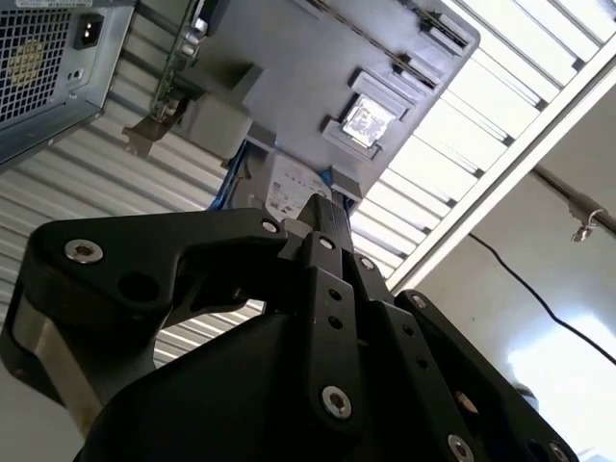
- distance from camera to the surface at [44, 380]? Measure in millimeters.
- 75 mm
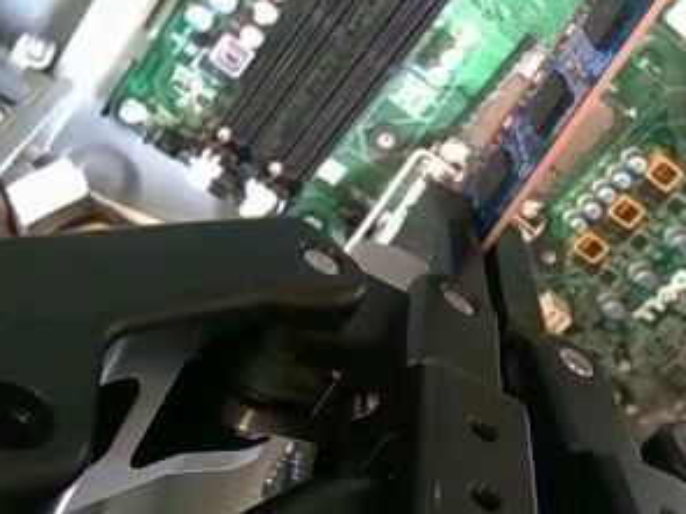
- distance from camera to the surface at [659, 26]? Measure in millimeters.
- 291 mm
